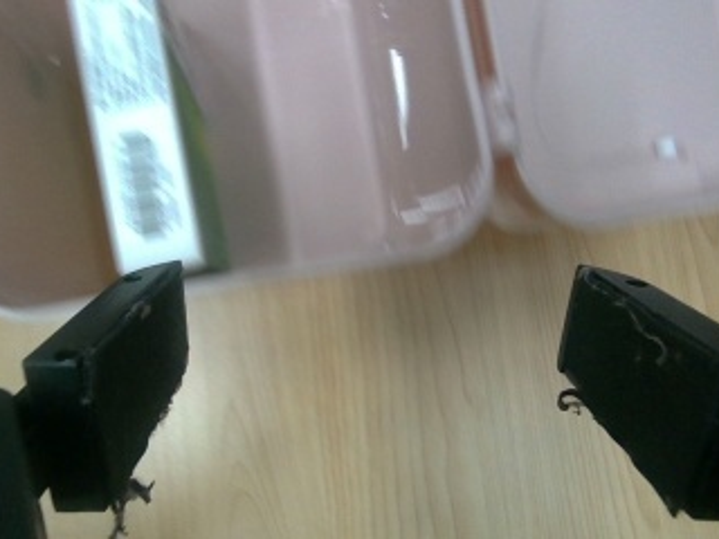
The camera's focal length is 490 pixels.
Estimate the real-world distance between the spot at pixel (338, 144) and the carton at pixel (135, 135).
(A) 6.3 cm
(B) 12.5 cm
(B) 12.5 cm

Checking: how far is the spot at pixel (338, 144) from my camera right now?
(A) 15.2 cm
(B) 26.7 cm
(B) 26.7 cm

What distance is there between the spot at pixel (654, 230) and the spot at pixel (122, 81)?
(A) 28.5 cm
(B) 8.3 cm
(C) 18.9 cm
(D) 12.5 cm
(A) 28.5 cm

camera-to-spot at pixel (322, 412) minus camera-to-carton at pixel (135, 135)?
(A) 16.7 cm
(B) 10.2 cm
(B) 10.2 cm

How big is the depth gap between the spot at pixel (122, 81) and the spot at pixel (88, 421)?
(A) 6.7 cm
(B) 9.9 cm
(B) 9.9 cm

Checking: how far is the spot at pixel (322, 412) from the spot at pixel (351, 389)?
2.0 cm

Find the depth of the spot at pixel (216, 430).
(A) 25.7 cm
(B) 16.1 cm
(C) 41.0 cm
(A) 25.7 cm

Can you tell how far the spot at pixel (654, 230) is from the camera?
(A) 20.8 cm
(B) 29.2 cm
(B) 29.2 cm

